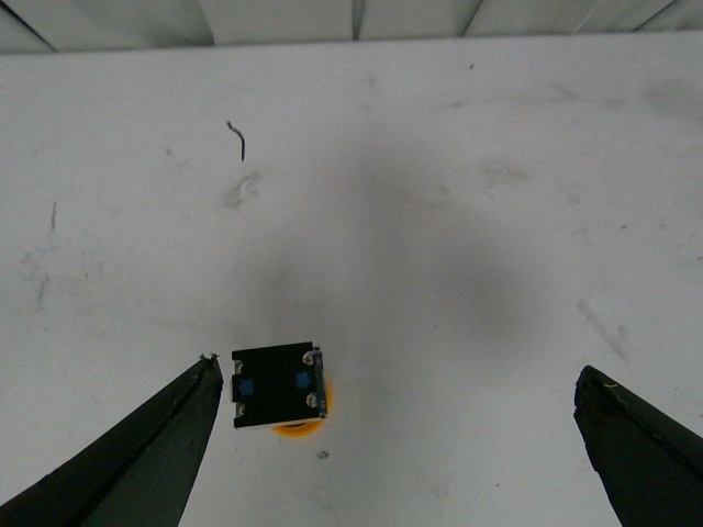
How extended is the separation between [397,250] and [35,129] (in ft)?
0.871

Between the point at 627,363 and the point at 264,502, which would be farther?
the point at 627,363

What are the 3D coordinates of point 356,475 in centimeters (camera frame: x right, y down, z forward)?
(0.2, 10.7, 22.6)

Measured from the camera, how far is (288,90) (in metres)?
0.320

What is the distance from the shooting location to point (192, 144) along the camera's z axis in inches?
11.85

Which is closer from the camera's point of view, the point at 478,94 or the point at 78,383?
the point at 78,383

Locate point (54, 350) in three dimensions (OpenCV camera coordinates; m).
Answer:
(-0.169, 0.046, 0.246)

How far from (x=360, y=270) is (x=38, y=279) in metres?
0.195

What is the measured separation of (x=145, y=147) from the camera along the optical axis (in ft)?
0.982

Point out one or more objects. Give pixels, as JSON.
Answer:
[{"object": "yellow button", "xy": [297, 430]}]

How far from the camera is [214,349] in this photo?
24.8 cm

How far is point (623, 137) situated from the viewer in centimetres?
31.3

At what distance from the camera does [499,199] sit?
29.1 cm

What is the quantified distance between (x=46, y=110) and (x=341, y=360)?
27.5cm

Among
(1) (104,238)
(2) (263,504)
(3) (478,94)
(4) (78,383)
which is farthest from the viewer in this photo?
(3) (478,94)

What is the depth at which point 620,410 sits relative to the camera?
0.083 metres

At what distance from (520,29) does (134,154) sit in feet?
0.982

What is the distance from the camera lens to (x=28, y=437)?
0.751 feet
